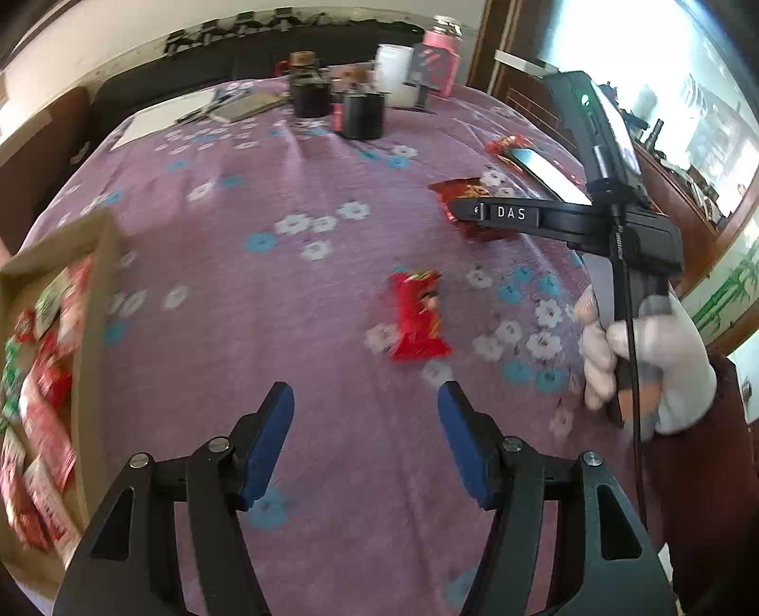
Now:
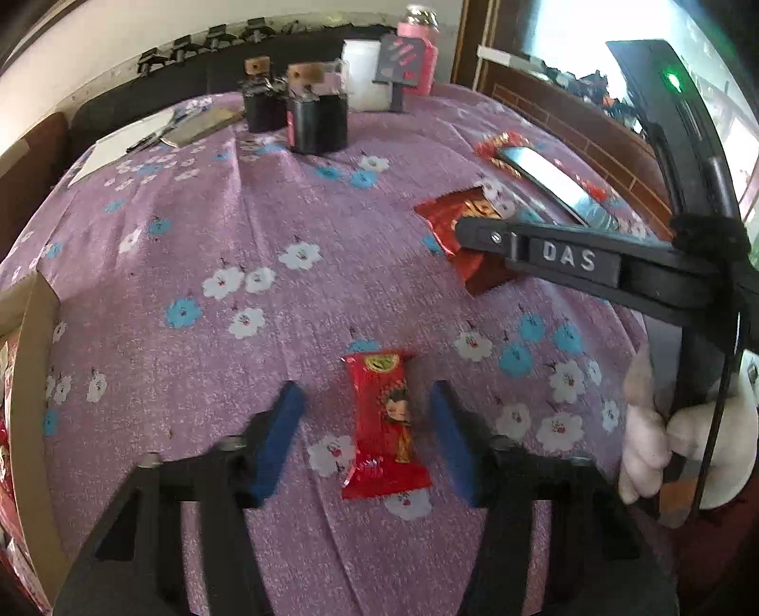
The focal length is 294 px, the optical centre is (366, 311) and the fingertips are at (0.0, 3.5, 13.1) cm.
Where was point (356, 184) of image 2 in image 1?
[392, 165]
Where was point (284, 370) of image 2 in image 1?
[347, 281]
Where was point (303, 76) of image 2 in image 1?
[352, 76]
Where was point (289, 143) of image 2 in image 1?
[335, 128]
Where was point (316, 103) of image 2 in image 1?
[363, 99]
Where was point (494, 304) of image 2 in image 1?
[494, 256]
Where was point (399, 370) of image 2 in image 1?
[431, 279]
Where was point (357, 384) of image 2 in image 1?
[401, 290]
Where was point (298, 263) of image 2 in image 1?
[352, 215]
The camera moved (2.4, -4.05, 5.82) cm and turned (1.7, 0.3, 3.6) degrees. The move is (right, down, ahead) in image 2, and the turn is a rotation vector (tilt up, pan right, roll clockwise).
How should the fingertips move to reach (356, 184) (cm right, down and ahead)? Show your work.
Match in image 1: (392, 165)
Lens distortion: too large to triangulate
Depth ≈ 21.7 cm
Right of the camera ≈ -0.7 cm
Down from the camera ≈ -10.0 cm
From the fingertips = (right, down, depth) - fingertips = (-0.7, -10.0, 21.7) - (0.0, 3.5, 13.1) = (-0.7, -13.5, 8.6) cm
Between the fingers? no
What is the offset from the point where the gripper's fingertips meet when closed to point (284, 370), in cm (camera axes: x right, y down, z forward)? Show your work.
Match in image 1: (347, 281)
Lens distortion: small
Without the rotation = (347, 281) rotated by (-1.7, -0.3, -3.6) degrees = (344, 291)
Disparity in y = 291 - 370 = -79 px
Pixels from centre = 291 - 311 = -20 px
Depth = (focal length × move down - pixels from centre × move ahead) / disparity = (294 × (-4.05) - (-20) × 5.82) / (-79) = (-1190.7 - (-116.4)) / (-79) = -1074.3 / (-79) = 13.6 cm
Right of the camera ≈ -3.9 cm
Down from the camera ≈ 2.9 cm
From the fingertips = (right, down, depth) - fingertips = (-3.9, 2.9, 13.6) - (0.0, 3.5, 13.1) = (-3.9, -0.6, 0.5) cm
Between the fingers? maybe
